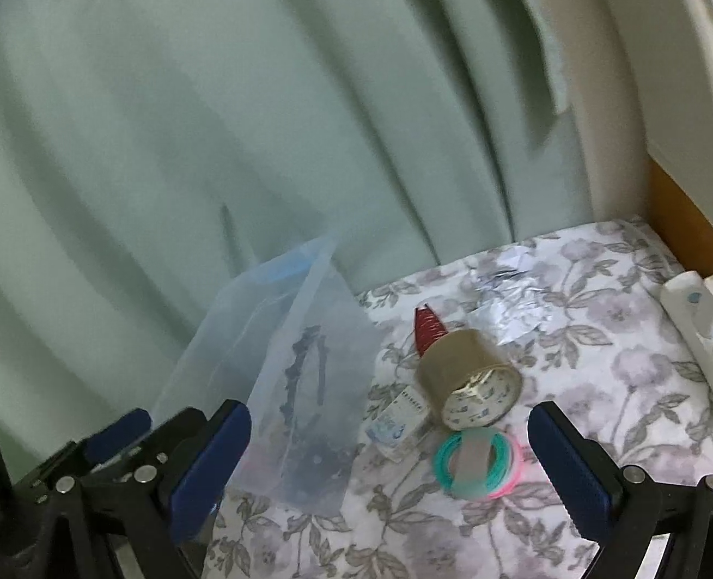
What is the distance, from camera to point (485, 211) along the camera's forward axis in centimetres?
38.9

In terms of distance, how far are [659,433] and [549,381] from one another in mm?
122

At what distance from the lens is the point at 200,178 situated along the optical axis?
425 mm

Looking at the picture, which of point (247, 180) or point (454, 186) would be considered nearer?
point (454, 186)

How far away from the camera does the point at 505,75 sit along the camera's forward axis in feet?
0.853

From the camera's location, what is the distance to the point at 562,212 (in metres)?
0.376

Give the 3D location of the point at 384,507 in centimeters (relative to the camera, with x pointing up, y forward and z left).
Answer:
(-20.5, 26.7, -2.2)

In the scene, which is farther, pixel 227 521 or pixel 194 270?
pixel 194 270

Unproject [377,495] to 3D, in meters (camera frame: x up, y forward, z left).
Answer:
(-0.199, 0.281, -0.017)

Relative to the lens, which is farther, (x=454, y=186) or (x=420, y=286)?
(x=420, y=286)

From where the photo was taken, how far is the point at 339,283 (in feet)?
1.272

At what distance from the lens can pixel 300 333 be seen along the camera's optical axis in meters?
0.305

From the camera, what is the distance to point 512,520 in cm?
19.5

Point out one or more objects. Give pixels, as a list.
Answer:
- white power strip (708, 346)
- teal-and-pink ring (475, 461)

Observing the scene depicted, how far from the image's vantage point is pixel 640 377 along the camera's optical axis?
20.8cm

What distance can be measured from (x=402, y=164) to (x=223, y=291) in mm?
307

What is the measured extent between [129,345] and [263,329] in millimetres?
223

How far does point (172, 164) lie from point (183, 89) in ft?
0.386
